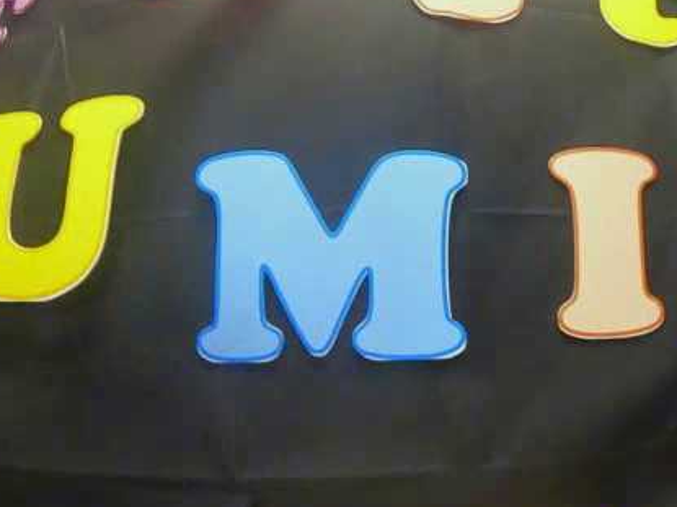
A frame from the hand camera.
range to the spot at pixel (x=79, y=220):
25.3 in
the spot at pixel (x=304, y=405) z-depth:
25.0 in
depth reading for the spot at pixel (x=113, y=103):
25.8 in
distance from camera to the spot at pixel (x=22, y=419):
24.7 in
